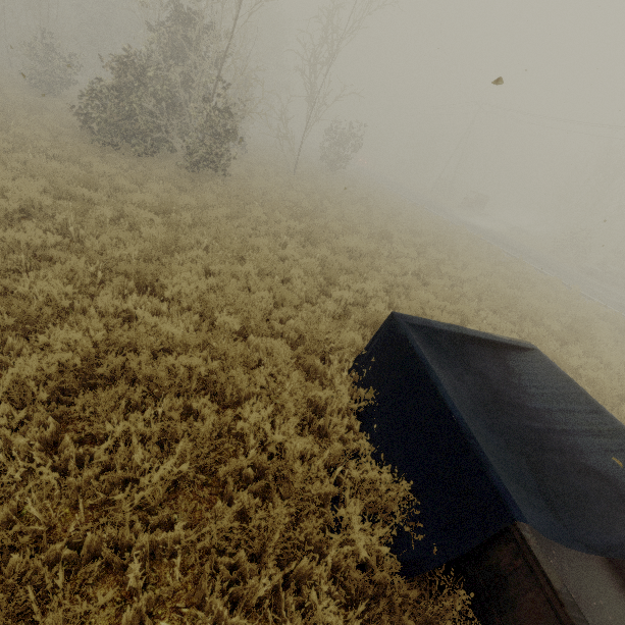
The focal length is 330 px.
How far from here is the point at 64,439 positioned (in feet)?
10.9

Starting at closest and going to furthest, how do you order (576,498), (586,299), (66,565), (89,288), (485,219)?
(66,565), (576,498), (89,288), (586,299), (485,219)

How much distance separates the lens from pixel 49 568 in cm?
268

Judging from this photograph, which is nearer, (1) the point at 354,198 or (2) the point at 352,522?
(2) the point at 352,522

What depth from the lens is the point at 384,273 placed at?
1035 cm

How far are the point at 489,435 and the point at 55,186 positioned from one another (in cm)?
1059

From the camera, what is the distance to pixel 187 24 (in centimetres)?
1235

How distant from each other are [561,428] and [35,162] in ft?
44.0

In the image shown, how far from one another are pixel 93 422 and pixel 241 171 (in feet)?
50.6

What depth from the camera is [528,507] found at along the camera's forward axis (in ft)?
9.67

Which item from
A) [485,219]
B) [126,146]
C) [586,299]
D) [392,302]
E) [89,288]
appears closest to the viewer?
[89,288]

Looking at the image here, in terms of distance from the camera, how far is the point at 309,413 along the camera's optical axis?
4.75 metres

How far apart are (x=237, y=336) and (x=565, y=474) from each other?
4801 millimetres

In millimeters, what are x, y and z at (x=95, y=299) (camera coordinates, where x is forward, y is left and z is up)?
(5118, 3362, 210)

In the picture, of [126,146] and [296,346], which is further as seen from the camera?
[126,146]

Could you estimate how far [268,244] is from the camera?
29.6 ft

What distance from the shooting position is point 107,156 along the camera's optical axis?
469 inches

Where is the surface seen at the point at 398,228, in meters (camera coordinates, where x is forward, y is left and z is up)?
(17.11, -4.54, 4.43)

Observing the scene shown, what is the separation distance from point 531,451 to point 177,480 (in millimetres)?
4047

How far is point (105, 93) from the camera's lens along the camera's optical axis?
495 inches

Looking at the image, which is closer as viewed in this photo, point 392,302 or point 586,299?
point 392,302

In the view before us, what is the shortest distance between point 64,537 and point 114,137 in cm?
1615
